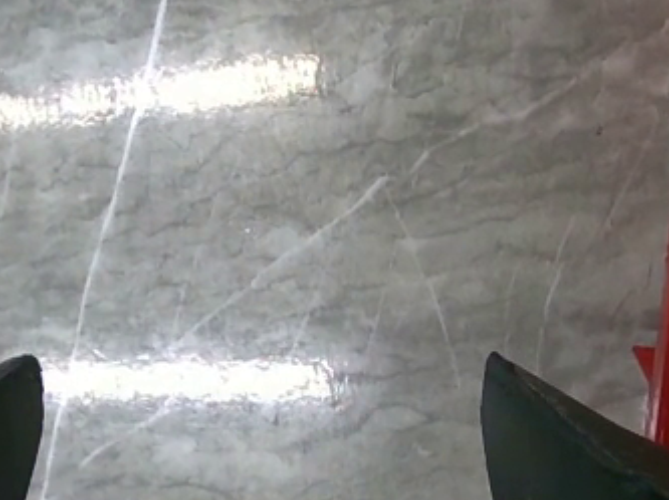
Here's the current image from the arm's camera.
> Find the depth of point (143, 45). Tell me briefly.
In this image, the depth of point (143, 45) is roughly 25.3 centimeters.
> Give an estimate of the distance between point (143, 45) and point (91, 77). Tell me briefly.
The 3D distance between point (143, 45) and point (91, 77) comes to 2.1 centimeters.
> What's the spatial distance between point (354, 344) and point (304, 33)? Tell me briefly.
From point (354, 344) to point (304, 33) it is 9.7 centimeters.
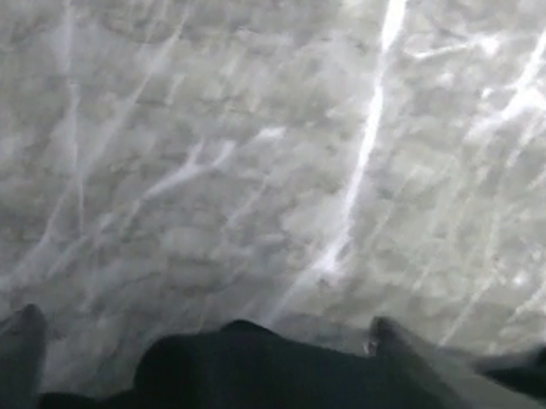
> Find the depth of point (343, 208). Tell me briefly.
In this image, the depth of point (343, 208) is roughly 20.9 centimeters.
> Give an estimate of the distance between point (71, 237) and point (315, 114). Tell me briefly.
The 3D distance between point (71, 237) and point (315, 114) comes to 7.5 centimeters.
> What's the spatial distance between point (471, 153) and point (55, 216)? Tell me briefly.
From point (471, 153) to point (55, 216) it is 13.5 centimeters.
